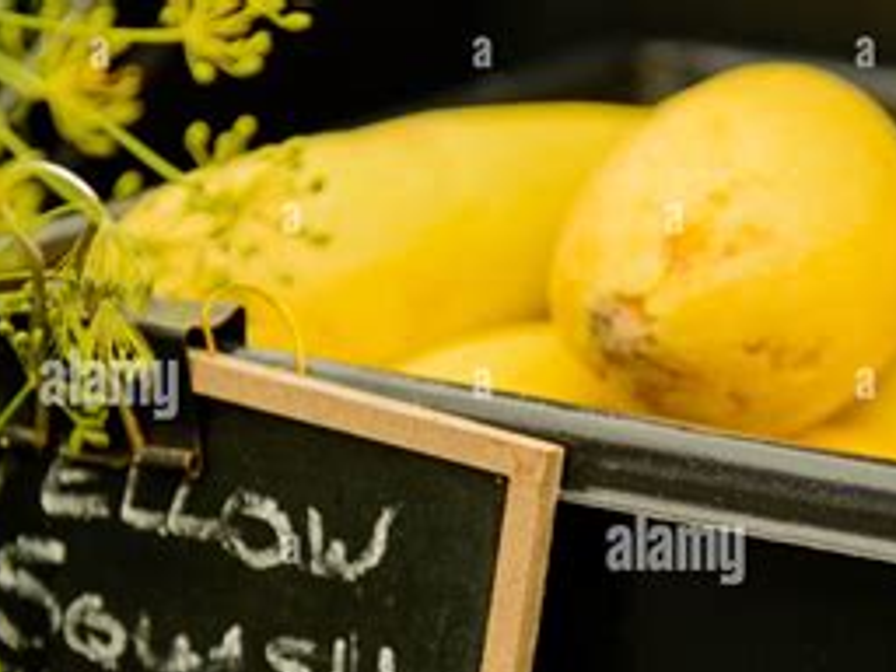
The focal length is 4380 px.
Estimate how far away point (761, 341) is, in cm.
81.7
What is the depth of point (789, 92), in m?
0.845
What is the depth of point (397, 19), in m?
1.031
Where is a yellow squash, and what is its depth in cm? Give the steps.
Position in the image: (393, 225)
Endpoints: (159, 278), (642, 120)
Apparent size = √((642 - 159)² + (278 - 120)²) = 508 px
Physical size ≈ 10.3 cm
Distance from the camera = focal length · physical size / apparent size = 4380 · 10.3 / 508 = 88.8 cm
